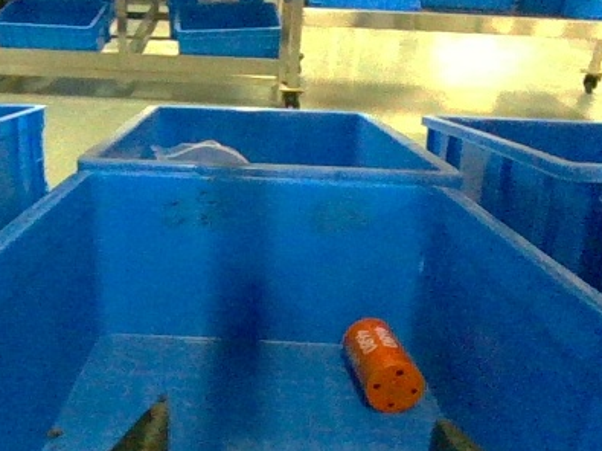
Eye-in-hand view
Looking at the orange cap, how wide is it? Use cm. -> 4.4
How long does the orange cap measure from end to end? Use cm. -> 8.3
